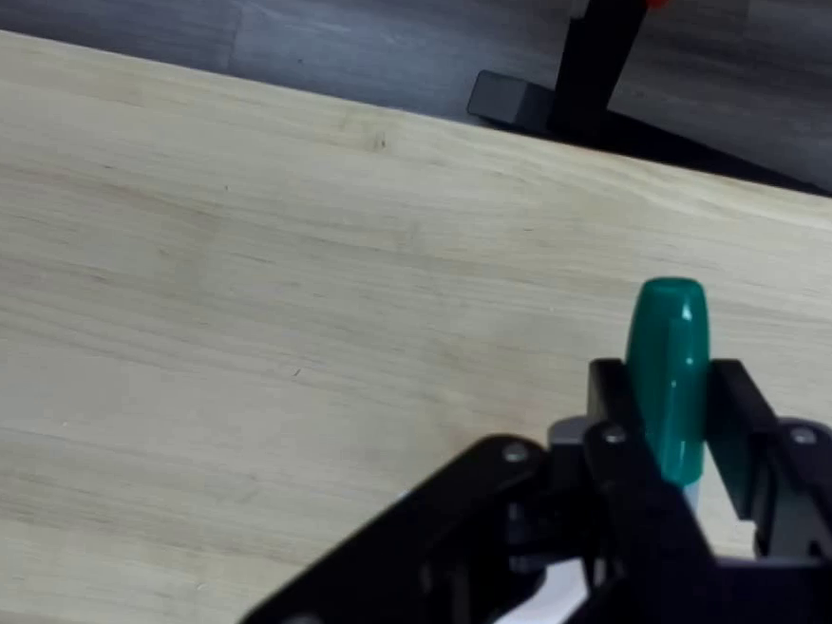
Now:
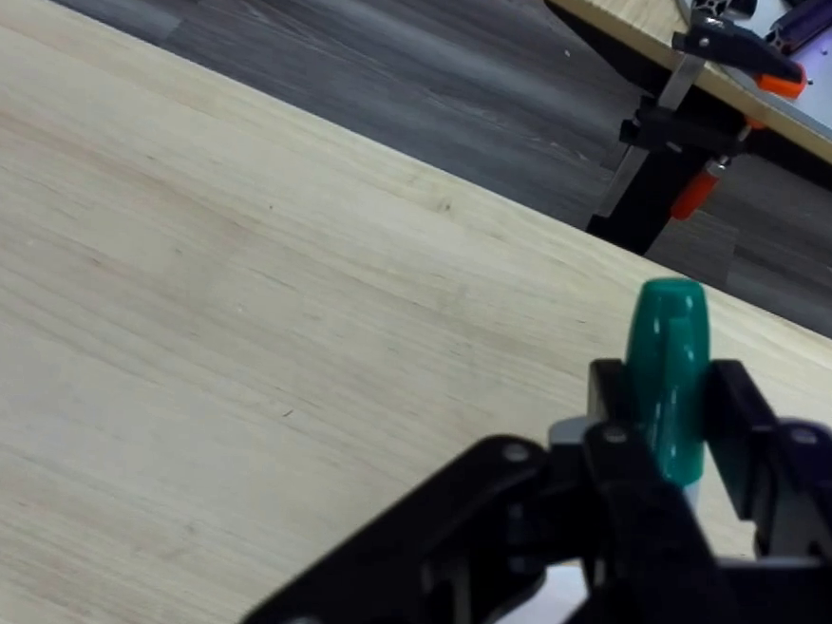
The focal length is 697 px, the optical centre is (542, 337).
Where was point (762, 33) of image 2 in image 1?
out of view
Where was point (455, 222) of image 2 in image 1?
[393, 158]
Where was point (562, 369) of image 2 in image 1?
[520, 280]
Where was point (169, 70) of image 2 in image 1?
[88, 68]
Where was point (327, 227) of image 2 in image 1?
[280, 195]
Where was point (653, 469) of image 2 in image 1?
on the gripper
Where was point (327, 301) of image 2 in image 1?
[300, 266]
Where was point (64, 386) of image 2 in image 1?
[119, 389]
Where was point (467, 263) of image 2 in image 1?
[414, 198]
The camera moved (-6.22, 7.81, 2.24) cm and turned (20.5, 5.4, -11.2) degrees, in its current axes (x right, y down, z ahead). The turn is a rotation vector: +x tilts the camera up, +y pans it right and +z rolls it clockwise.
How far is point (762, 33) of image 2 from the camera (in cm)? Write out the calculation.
Match in image 1: out of view, so can't triangulate
Estimated depth ≈ 56.2 cm
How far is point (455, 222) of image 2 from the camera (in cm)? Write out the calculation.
Match in image 1: (393, 158)
Lens distortion: small
Without the rotation = (393, 158) rotated by (-20.5, -5.4, 11.2) degrees = (342, 377)
Shift in y = 377 - 222 = 155 px
Pixels from centre = 377 - 337 = 40 px
Depth = (focal length * move down - pixels from centre * move ahead) / shift = (697 * 7.81 - 40 * 2.24) / 155 = (5443.57 - 89.6) / 155 = 5353.97 / 155 = 34.5 cm
